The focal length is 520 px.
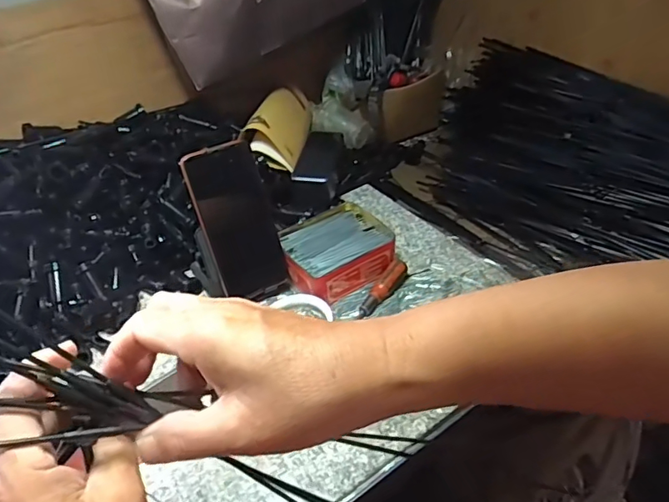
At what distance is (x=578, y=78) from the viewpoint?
744 mm

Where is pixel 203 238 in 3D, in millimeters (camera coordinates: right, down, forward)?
(-142, -14, 563)

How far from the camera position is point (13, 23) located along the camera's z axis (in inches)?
25.26

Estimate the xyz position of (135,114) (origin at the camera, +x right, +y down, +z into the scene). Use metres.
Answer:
(-0.296, -0.202, 0.771)

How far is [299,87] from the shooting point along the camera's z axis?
88.0 centimetres

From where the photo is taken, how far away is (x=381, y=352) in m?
0.22

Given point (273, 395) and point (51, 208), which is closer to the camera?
point (273, 395)

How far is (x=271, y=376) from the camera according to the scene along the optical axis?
0.21 m

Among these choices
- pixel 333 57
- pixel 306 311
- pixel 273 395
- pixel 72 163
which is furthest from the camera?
pixel 333 57

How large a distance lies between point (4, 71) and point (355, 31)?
0.52 metres

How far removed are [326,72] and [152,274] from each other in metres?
0.47

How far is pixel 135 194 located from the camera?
2.239 feet

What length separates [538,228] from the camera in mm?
689

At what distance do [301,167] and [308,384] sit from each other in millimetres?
561

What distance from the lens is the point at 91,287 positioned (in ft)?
1.97

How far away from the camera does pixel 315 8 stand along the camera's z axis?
2.393ft

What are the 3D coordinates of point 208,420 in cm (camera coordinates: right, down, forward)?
(-5.4, 7.3, 22.2)

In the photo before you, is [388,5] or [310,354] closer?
[310,354]

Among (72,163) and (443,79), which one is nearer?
(72,163)

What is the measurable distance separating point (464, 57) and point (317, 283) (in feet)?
2.05

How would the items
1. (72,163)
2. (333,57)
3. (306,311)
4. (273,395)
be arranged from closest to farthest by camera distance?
(273,395) → (306,311) → (72,163) → (333,57)

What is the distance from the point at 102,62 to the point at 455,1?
0.60 metres

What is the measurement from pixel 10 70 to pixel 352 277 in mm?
511
